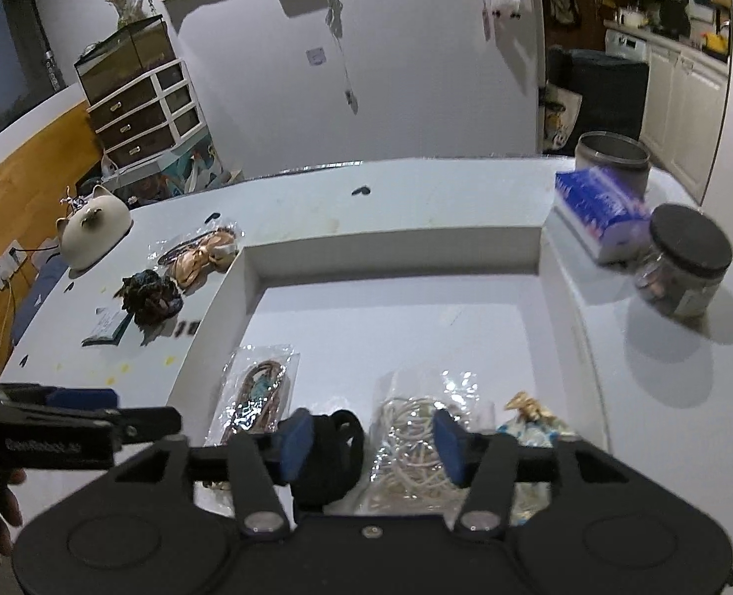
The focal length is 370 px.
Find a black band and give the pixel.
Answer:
[332, 456]

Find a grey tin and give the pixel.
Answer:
(612, 154)

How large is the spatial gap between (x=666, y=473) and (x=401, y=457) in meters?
0.211

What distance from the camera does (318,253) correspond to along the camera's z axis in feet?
1.285

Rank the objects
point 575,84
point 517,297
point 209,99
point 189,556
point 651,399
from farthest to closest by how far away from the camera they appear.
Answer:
1. point 209,99
2. point 575,84
3. point 517,297
4. point 651,399
5. point 189,556

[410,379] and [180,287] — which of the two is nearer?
[410,379]

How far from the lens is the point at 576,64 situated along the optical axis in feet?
2.812

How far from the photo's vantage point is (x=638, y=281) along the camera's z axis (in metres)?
0.310

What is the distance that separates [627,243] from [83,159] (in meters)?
1.758

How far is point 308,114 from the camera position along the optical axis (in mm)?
1144

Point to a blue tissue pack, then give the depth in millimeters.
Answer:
(597, 207), 329 millimeters

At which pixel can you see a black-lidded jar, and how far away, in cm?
(685, 263), 23.5 cm

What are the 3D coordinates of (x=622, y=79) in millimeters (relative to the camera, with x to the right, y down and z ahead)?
(830, -746, 838)

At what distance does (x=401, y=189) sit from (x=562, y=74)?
0.905 m

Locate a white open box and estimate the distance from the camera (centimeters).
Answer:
[394, 239], 36.8 centimeters

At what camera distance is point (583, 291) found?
32.6cm

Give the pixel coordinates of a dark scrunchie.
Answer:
[152,290]

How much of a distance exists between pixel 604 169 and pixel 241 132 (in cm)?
122.6

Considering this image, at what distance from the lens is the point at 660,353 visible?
0.840 ft

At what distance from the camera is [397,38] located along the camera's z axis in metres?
0.907

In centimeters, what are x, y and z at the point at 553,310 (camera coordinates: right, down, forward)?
(16.8, 1.0, 30.2)

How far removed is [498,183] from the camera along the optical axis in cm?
48.3

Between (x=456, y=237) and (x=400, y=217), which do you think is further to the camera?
(x=400, y=217)
